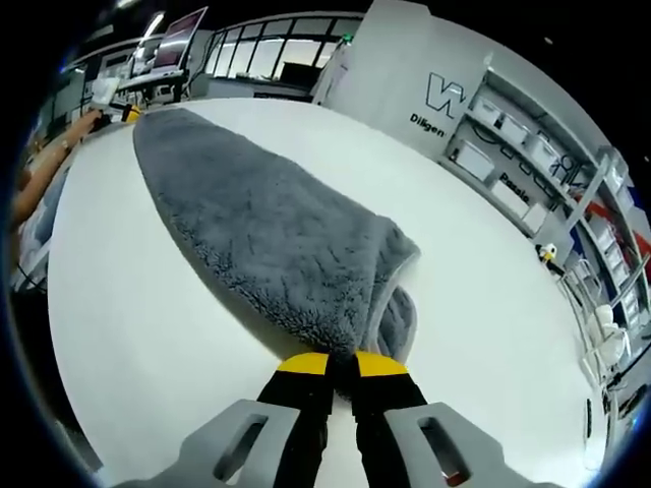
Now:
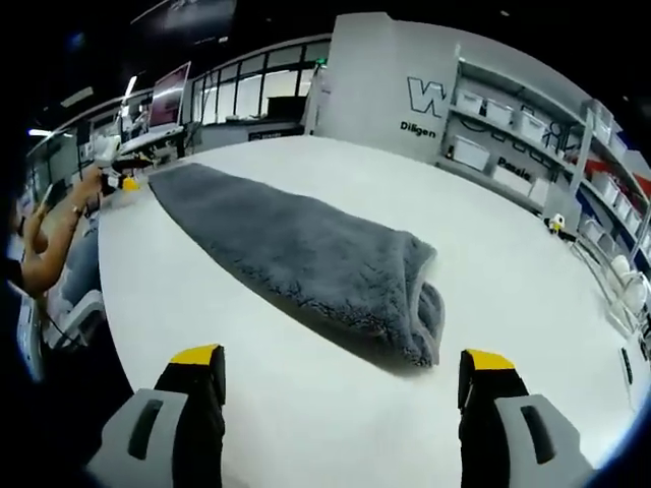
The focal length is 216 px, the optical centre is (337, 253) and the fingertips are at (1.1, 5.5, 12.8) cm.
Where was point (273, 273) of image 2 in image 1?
[206, 238]
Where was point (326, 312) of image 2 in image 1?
[257, 308]
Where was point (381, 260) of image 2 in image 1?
[348, 249]
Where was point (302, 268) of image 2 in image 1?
[246, 237]
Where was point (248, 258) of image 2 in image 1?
[188, 214]
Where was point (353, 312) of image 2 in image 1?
[290, 317]
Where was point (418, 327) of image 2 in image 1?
[374, 346]
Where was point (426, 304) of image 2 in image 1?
[394, 317]
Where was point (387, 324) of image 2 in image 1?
[331, 347]
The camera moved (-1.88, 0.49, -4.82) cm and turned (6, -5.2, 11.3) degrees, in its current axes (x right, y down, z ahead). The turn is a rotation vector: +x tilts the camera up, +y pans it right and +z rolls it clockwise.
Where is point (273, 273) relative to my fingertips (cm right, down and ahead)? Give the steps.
In image 1: (206, 238)
Lens distortion: too large to triangulate
Estimated depth ≈ 19.9 cm
Right of the camera ≈ -6.2 cm
Down from the camera ≈ 2.0 cm
Offset = (right, down, depth) − fingertips = (-6.2, 2.0, 19.9) − (1.1, 5.5, 12.8) = (-7.3, -3.5, 7.1) cm
Between the fingers? no
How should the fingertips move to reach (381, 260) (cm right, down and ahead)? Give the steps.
In image 1: (348, 249)
Lens distortion: small
With the camera's turn undone = (348, 249) rotated by (-6, 5.2, -11.3) degrees = (369, 268)
Parallax in x = 369 − 381 = -12 px
Pixels from centre = 369 − 337 = 32 px
Depth = (focal length × move right − pixels from centre × move ahead) / parallax = (216 × (-1.88) − 32 × (-4.82)) / (-12) = (-406.08 − (-154.24)) / (-12) = -251.84 / (-12) = 21.0 cm
Right of the camera = (x − centre x) × depth / focal length = (381 − 337) × 21.0 / 216 = 4.3 cm
Down from the camera = (y − centre y) × depth / focal length = (260 − 253) × 21.0 / 216 = 0.7 cm
Offset = (right, down, depth) − fingertips = (4.3, 0.7, 21.0) − (1.1, 5.5, 12.8) = (3.2, -4.8, 8.2) cm
Between the fingers? no
